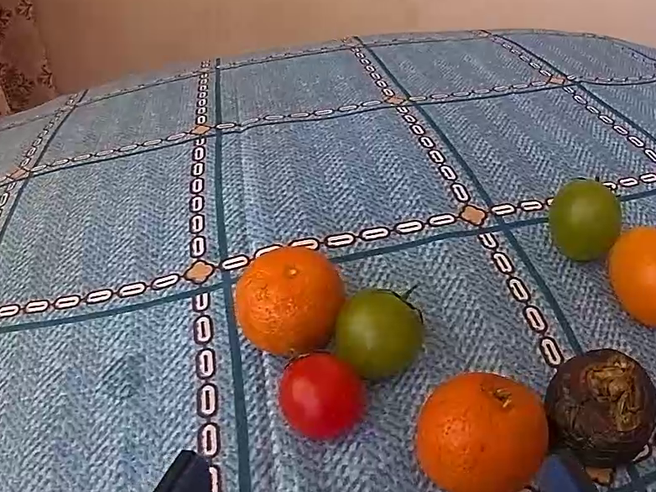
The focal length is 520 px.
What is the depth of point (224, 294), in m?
0.204
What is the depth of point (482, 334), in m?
0.190
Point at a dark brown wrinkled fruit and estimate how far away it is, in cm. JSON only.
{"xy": [601, 408], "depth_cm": 14.7}
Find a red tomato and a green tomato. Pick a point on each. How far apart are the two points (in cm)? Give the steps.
Red tomato: at (321, 394), depth ≈ 15.5 cm
Green tomato: at (378, 333), depth ≈ 16.6 cm
Offset in the image plane ≈ 2.5 cm
Depth offset = 16.6 - 15.5 = 1.1 cm
Distance = √(offset in the image plane² + depth offset²) = √(2.5² + 1.1²) = 2.7 cm
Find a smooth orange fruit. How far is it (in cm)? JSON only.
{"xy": [652, 275], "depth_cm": 17.6}
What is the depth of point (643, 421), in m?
0.144
